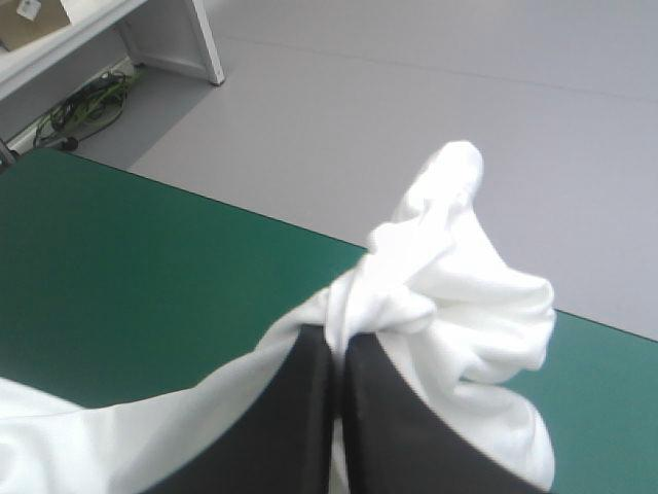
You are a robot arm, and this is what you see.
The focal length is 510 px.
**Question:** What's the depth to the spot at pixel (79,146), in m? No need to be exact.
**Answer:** Around 2.28 metres.

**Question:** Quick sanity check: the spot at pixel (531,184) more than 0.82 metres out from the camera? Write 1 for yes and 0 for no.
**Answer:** 1

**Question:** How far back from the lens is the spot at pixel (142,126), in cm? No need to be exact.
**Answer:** Around 231 centimetres.

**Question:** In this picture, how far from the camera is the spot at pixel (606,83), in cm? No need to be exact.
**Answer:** Around 205 centimetres.

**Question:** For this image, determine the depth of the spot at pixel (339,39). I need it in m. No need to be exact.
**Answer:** Around 2.60 metres.

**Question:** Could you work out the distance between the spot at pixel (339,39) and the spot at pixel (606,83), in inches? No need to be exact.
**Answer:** Around 49 inches.

